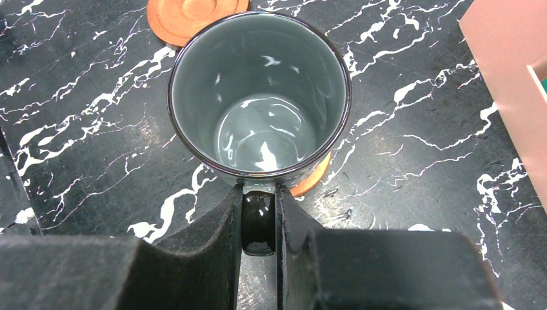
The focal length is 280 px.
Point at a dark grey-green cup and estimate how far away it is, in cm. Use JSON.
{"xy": [258, 97], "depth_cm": 18.1}
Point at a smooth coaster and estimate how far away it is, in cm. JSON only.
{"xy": [179, 17], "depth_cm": 29.0}
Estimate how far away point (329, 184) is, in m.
0.235
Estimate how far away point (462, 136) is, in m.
0.236
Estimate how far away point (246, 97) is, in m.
0.180
